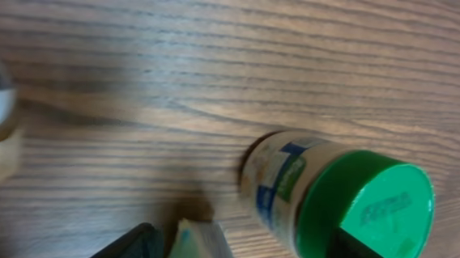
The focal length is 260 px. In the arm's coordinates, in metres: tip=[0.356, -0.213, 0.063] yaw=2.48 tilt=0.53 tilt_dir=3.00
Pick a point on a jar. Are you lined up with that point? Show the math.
Jar: pixel (321, 185)
Spot straight below the gripper: (186, 180)
Error right in the image ≈ 0.040 m
Error up in the image ≈ 0.014 m
Image right, in the arm's axes = (cos(yaw), sin(yaw)) = (cos(2.48), sin(2.48)) = (-0.789, 0.614)
Image up, in the arm's axes = (-sin(yaw), cos(yaw)) = (-0.614, -0.789)
Move = error right × image right + error up × image up = 0.040 × (-0.789, 0.614) + 0.014 × (-0.614, -0.789) = (-0.040, 0.014) m
Target = tip + move = (0.356, -0.213) + (-0.040, 0.014) = (0.316, -0.199) m
Length of the move = √((-0.040)² + 0.014²) = 0.042 m
Lined up (within 0.02 m)? 0.042 ≥ 0.02, so no
